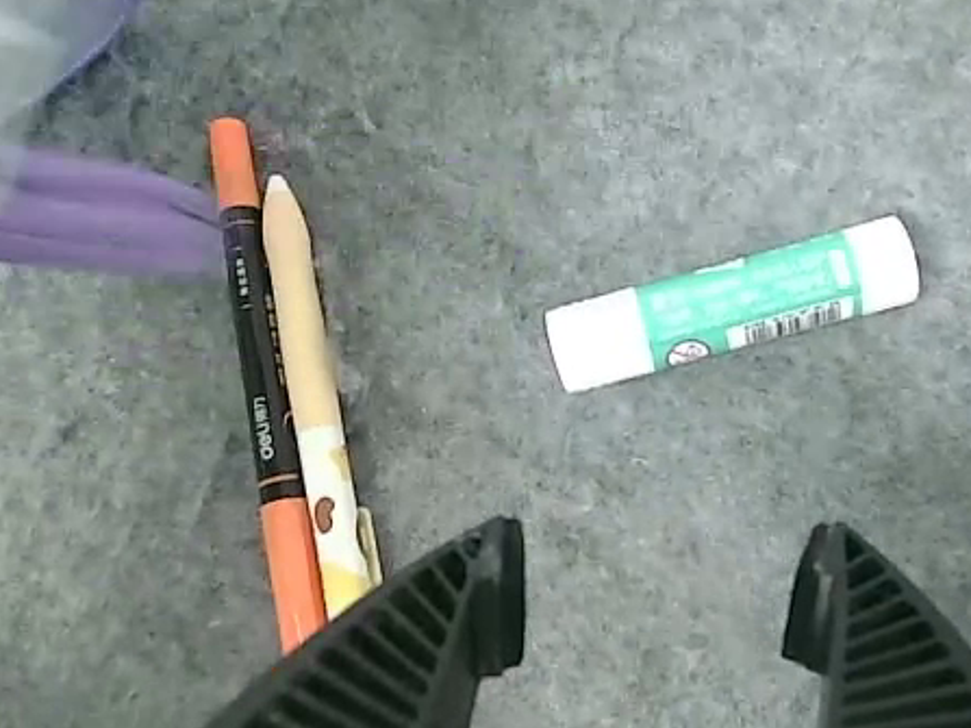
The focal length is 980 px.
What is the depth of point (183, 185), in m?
0.257
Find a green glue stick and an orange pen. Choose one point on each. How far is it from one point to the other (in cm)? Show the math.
Green glue stick: at (856, 270), depth ≈ 21.8 cm
Orange pen: at (287, 531), depth ≈ 22.7 cm
Offset across the image ≈ 14.2 cm
Depth offset = 22.7 - 21.8 = 0.9 cm
Distance = √(offset across the image² + depth offset²) = √(14.2² + 0.9²) = 14.2 cm
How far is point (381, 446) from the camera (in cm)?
23.9
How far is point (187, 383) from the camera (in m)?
0.248
